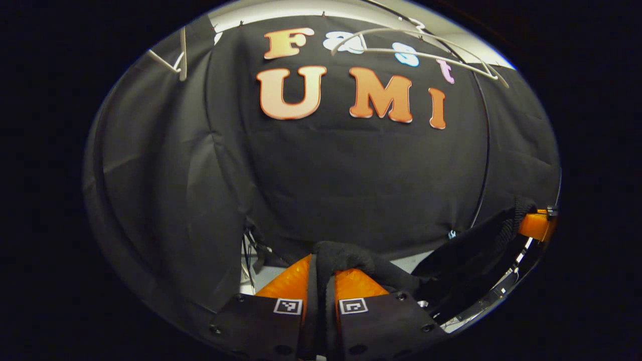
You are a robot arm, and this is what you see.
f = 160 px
Report the point-to-point distance between pixel (285, 68) and pixel (245, 227). [centimeters] Answer in a sentence.
I get 106.0cm.
Any idea how far pixel (265, 149) is from pixel (219, 195) in centimeters? Tell me briefly.
Around 36.6cm.
Which is nearer to us in this shot, pixel (245, 227) or pixel (284, 148)? Tell me briefly.
Closer: pixel (284, 148)
What is the depth value of pixel (216, 170) in centimeters? Tell me briefly.
69.9cm, roughly.
Give me the depth of pixel (285, 68). [centimeters] Tell me briefly.
59.5cm, roughly.
Find the depth of pixel (265, 149). [centimeters] Answer in a sentence.
I'd say 78.2cm.
What's the camera depth reading for pixel (297, 103) in centimeters? Tell me briefly.
Somewhere near 68.7cm.
